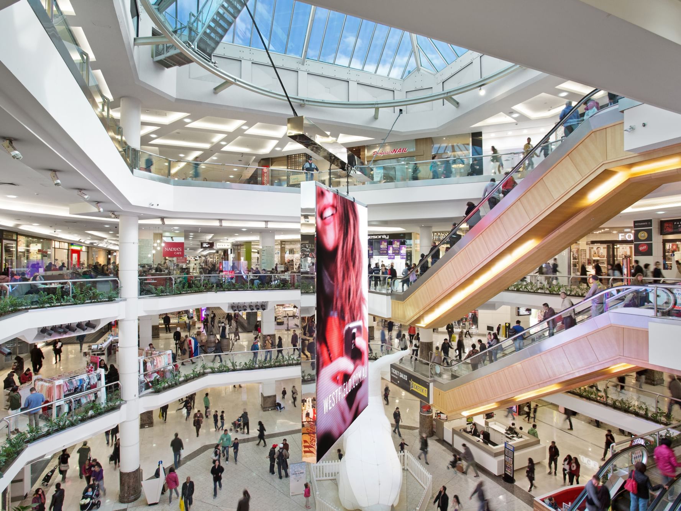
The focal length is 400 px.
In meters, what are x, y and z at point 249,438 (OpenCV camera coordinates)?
(-3.47, 7.00, 15.21)

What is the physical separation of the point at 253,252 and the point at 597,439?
93.0 ft

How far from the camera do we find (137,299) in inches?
474

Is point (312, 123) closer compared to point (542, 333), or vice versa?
point (312, 123)

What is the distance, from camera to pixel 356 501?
33.2ft

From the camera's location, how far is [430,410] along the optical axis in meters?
15.5

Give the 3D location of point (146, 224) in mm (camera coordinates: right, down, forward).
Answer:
(-7725, -1249, 15820)

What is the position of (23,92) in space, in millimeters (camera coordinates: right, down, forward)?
(-2782, -1424, 3488)

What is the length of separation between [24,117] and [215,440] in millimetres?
13757

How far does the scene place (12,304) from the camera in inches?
314

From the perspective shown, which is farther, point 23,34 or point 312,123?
point 312,123

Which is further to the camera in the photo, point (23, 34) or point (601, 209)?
point (601, 209)

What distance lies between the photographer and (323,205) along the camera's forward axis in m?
4.91

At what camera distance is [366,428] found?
10773 millimetres

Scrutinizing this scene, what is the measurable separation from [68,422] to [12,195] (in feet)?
18.9

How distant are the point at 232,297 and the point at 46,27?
38.4 ft

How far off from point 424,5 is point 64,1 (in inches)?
347

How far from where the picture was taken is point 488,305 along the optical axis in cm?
1698

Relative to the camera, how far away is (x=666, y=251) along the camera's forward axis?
52.4ft

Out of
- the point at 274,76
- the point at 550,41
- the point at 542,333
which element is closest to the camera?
the point at 550,41

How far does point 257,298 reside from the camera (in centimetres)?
1520

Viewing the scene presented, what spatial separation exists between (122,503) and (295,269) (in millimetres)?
12125

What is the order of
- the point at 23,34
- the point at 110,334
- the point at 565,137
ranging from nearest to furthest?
the point at 23,34 < the point at 565,137 < the point at 110,334
